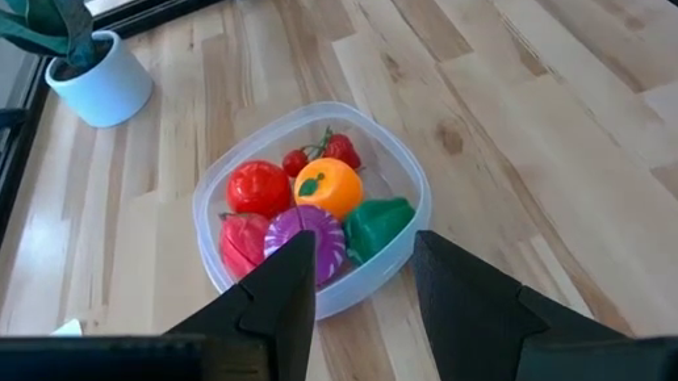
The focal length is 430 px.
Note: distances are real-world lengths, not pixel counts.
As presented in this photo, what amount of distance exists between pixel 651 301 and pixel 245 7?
22.79 inches

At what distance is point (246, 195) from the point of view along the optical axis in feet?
1.104

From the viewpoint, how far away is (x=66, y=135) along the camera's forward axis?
0.534m

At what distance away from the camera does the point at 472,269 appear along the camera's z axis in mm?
83

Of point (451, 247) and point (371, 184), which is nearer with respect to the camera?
point (451, 247)

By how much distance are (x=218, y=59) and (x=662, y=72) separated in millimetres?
474

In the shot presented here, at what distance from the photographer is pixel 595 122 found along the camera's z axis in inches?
13.62

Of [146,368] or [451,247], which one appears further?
[451,247]

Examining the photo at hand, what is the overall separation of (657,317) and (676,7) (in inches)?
12.11

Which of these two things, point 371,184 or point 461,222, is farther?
point 371,184

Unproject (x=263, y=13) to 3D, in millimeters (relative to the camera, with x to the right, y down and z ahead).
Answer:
(-105, -245, 580)

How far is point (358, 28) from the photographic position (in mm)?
505

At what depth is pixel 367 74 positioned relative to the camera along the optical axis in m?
0.453

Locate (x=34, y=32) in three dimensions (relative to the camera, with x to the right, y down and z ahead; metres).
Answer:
(-0.307, -0.160, 0.417)

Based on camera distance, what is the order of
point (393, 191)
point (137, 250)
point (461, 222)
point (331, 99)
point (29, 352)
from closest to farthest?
1. point (29, 352)
2. point (461, 222)
3. point (393, 191)
4. point (137, 250)
5. point (331, 99)

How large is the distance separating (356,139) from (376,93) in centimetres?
6.5

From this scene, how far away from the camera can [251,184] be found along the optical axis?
1.110 feet

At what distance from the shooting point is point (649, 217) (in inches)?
11.52

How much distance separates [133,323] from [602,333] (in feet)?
1.200

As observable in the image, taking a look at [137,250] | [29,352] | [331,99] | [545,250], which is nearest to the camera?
[29,352]

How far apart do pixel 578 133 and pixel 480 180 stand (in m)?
0.090

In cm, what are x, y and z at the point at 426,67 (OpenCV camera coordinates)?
(9.0, -12.7, 43.6)

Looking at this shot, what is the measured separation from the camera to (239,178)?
34.4 cm
